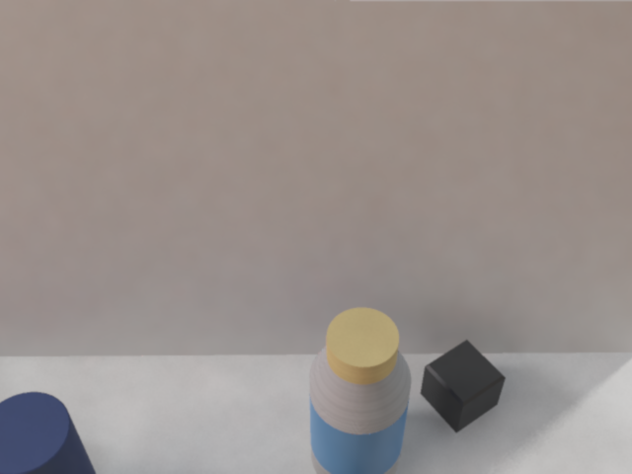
What's the range from the camera to the bottle located at (358,396)?
[1] 33.4 cm
[2] 50.2 cm
Answer: 1
For the spot at pixel (399,15) and the cube located at (461,385), which is farther from the camera?
[1] the cube located at (461,385)
[2] the spot at pixel (399,15)
Answer: 1
How far away from the viewer does the spot at pixel (253,270) sit?
[1] 39.2 cm
[2] 74.0 cm
Answer: 1
Need the closer of the spot at pixel (386,79) and the spot at pixel (154,396) to the camera.
[1] the spot at pixel (386,79)
[2] the spot at pixel (154,396)
Answer: 1
camera to the spot at pixel (242,184) distance pls
[1] 34.9 cm
[2] 14.0 cm
[3] 8.9 cm
[4] 22.1 cm
Answer: 1
Guess how far the spot at pixel (400,235) is from the lens.
[1] 88.3 cm
[2] 135.7 cm
[3] 37.4 cm
[4] 57.4 cm
Answer: 3
Can you tell how far the spot at pixel (593,133) is from the camera?
[1] 62.3 cm
[2] 32.8 cm
[3] 17.3 cm
[4] 118.1 cm
Answer: 2
